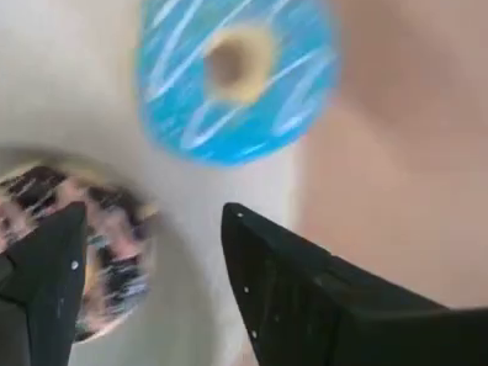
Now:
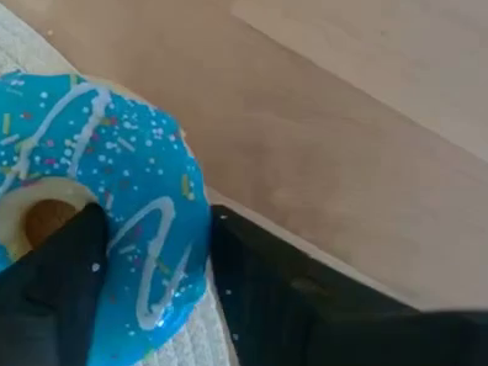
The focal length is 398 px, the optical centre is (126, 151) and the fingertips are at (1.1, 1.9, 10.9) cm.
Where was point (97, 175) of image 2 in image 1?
[282, 28]
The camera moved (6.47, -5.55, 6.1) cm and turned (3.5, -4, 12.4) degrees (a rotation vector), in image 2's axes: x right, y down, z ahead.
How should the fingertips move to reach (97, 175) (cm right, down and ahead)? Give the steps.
In image 1: (282, 28)
Lens distortion: small
Corrected for the turn = (282, 28) rotated by (-3.5, 4, -12.4) degrees = (283, 17)
Parallax in x = 283 - 97 = 186 px
Pixels from centre = 283 - 126 = 157 px
Depth = (focal length * move right - pixels from centre * move ahead) / parallax = (398 * 6.47 - 157 * 6.1) / 186 = (2575.06 - 957.7) / 186 = 1617.36 / 186 = 8.7 cm
Right of the camera = (x - centre x) * depth / focal length = (97 - 126) * 8.7 / 398 = -0.6 cm
Down from the camera = (y - centre y) * depth / focal length = (175 - 151) * 8.7 / 398 = 0.5 cm
Offset = (right, down, depth) - fingertips = (-0.6, 0.5, 8.7) - (1.1, 1.9, 10.9) = (-1.7, -1.4, -2.2) cm
Between the fingers? no
